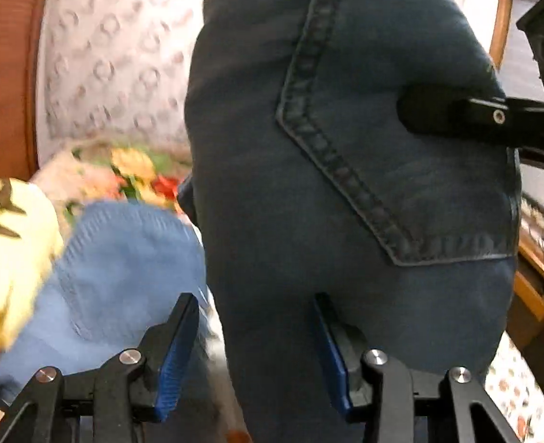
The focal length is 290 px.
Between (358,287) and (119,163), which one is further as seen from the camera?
(119,163)

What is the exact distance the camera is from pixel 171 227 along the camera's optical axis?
1.048 ft

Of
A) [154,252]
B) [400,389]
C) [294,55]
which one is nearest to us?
[400,389]

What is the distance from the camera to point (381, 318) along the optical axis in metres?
0.104

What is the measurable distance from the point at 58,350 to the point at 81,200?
740 millimetres

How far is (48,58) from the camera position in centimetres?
130.9

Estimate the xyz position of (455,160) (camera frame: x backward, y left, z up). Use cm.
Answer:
(-8.7, -6.4, 2.1)

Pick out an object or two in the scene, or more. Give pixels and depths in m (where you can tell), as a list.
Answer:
- blue denim pants (347, 176)
- light blue folded garment (117, 282): 0.242 m

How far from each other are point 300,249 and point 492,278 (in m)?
0.079

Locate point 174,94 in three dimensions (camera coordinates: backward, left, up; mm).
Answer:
(-1774, 640, 856)

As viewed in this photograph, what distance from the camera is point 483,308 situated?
0.093 m

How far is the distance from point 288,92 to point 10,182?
0.679 meters

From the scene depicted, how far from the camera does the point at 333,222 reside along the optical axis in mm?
102

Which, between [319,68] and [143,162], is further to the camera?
[143,162]

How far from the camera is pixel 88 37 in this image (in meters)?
1.354

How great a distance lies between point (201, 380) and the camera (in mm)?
219

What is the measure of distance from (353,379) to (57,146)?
2.301 meters

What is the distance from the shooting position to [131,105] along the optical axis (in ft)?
5.617
